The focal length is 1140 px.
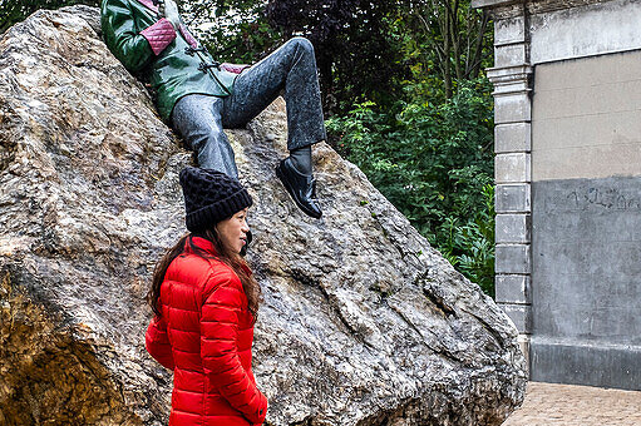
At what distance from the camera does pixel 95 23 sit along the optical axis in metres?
6.81

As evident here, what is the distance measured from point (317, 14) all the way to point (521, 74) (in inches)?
280

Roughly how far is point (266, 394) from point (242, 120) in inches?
81.1

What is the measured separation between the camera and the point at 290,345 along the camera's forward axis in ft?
18.1

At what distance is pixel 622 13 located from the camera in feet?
44.2

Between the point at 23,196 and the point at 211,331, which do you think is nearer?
the point at 211,331

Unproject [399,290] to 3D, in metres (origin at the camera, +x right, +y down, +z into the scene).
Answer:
(0.45, 0.44, 6.44)

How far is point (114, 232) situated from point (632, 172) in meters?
9.13

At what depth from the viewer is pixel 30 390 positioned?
195 inches

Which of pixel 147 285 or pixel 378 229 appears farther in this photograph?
pixel 378 229

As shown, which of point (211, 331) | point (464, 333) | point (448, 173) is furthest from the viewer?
point (448, 173)

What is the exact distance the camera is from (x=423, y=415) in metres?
5.82

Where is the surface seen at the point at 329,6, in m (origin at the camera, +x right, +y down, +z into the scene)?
(0.16, -3.64, 20.60)

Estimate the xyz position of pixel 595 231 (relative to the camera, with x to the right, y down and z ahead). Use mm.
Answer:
(3298, 218, 13635)

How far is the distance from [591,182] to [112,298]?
9.59 m

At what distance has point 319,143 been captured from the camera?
690 centimetres

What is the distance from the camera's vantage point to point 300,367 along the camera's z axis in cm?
543

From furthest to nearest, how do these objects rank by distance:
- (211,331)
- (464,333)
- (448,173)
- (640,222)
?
(448,173) > (640,222) > (464,333) > (211,331)

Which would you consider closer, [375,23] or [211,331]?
[211,331]

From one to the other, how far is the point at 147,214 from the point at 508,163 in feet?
31.0

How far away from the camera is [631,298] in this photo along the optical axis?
13.2 metres

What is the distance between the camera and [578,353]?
45.0ft

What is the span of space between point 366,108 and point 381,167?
1.38m
